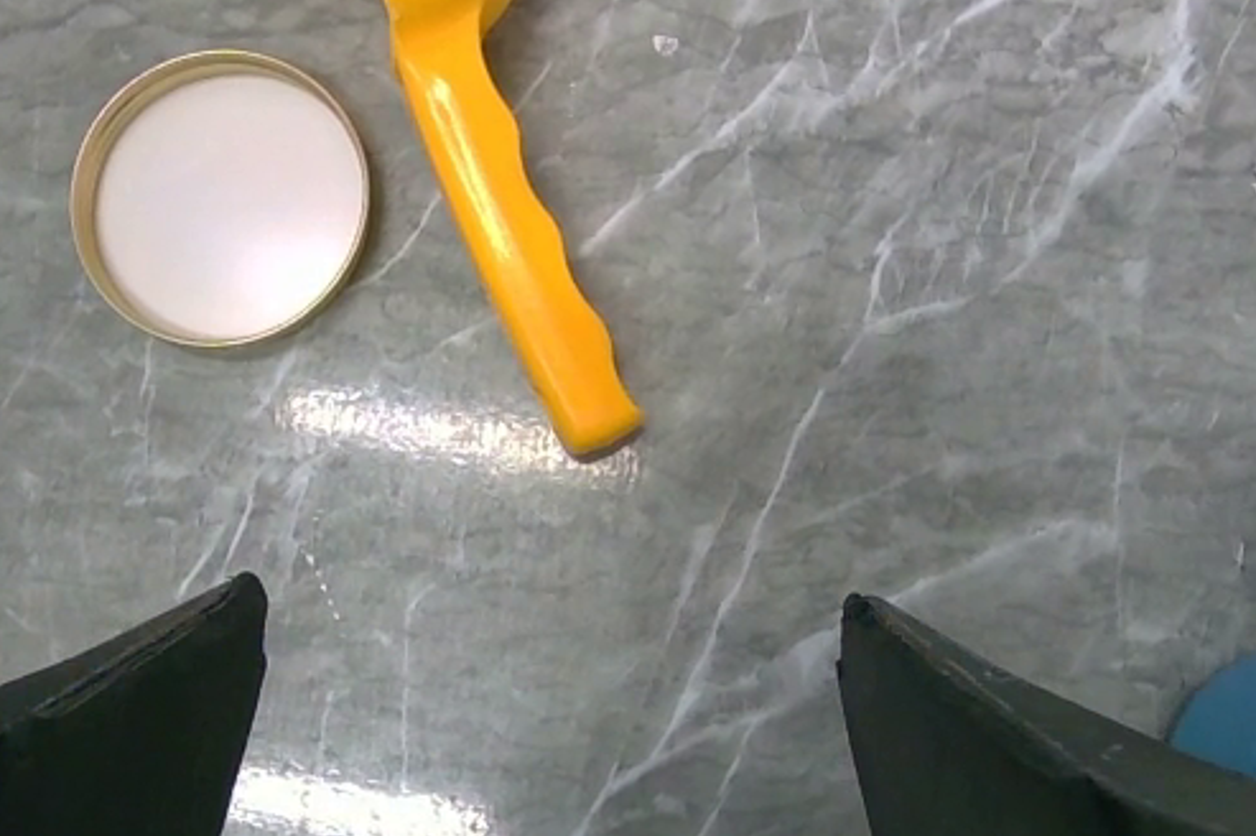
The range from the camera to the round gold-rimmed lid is 287 mm.
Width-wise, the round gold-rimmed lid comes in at 86 mm.
